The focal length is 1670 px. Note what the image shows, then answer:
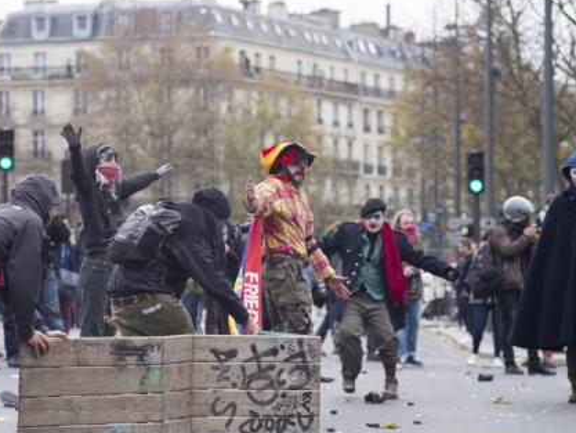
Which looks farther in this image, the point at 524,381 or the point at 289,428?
the point at 524,381

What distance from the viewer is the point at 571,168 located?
13.8 meters

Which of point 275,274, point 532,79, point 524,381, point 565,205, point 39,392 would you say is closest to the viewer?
point 39,392

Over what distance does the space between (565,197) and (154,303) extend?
4.91 meters

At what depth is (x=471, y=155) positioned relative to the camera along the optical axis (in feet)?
92.6

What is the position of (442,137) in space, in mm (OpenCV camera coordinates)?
(5807, -2955, 62659)

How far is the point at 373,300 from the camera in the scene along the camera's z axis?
13.9m

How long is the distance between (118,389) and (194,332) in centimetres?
111

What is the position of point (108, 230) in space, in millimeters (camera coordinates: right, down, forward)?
(-1415, 109, 13105)

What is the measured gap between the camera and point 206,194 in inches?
423

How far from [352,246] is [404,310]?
97cm

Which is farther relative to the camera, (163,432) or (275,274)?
(275,274)

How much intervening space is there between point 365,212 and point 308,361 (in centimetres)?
382

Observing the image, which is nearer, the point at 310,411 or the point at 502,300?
the point at 310,411

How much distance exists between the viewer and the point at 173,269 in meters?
10.6

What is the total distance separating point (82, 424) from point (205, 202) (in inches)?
71.9

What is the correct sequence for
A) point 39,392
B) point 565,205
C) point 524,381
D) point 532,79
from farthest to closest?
point 532,79 > point 524,381 > point 565,205 > point 39,392

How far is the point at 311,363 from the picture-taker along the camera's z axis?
34.1 ft

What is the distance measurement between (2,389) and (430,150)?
49276 mm

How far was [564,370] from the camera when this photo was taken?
18607 mm

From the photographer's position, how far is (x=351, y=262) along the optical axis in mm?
13998

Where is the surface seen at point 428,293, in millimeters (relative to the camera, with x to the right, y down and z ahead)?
(3164, 1737, 37439)

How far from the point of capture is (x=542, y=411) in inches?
508
